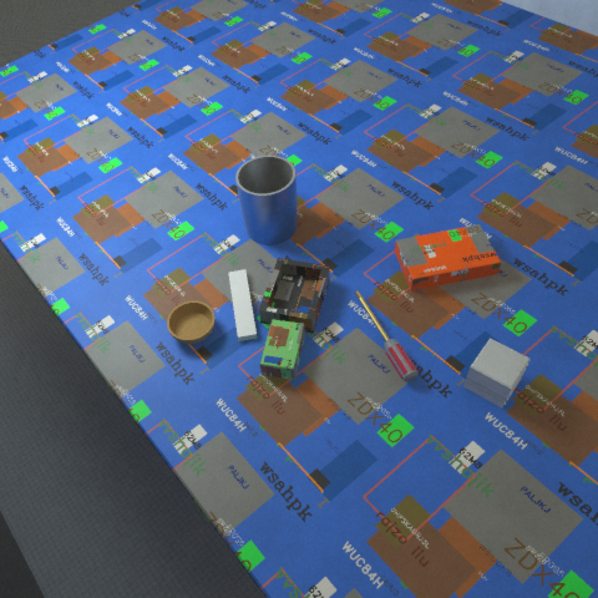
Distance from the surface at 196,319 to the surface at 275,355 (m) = 0.12m
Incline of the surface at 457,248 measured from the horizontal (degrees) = 0°
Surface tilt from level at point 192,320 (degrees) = 1°
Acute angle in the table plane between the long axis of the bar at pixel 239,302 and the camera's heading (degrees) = 7°
